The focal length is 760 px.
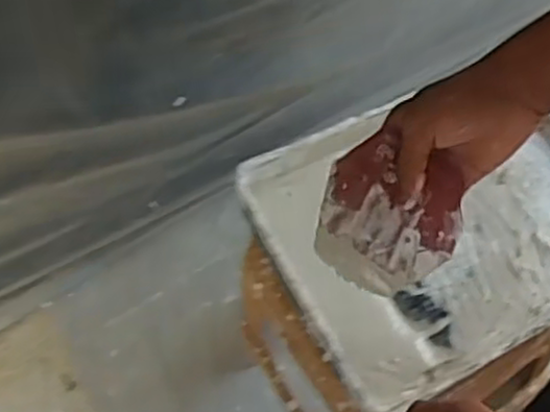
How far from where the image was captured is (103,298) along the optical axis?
1245 millimetres

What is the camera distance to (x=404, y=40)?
3.569ft

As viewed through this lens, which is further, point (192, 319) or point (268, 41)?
point (192, 319)

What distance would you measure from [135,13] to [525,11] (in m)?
0.846

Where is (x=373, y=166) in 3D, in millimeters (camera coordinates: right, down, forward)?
(66, -27, 506)

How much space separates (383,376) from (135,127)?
1.157ft

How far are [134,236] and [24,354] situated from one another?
29.2cm

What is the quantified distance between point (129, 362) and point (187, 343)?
8.8 cm

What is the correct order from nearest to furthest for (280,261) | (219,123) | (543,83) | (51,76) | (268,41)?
(543,83), (51,76), (280,261), (268,41), (219,123)

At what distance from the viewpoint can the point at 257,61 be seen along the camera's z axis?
0.827 m

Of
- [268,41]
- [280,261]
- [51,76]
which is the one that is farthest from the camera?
[268,41]

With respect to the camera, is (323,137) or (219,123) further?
(219,123)

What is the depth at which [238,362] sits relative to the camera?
1191 millimetres

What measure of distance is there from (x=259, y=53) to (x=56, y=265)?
0.444m

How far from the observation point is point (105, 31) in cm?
59.8

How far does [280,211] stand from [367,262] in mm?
276

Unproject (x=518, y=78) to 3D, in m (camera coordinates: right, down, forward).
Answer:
(0.151, -0.079, 0.457)

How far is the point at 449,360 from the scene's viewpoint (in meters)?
0.713

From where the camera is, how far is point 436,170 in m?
0.511

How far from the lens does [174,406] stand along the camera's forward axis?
116.7 centimetres

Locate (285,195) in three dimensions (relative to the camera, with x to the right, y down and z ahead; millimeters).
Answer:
(11, -11, 778)

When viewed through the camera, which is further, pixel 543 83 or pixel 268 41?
pixel 268 41

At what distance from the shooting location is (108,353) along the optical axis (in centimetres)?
122.7
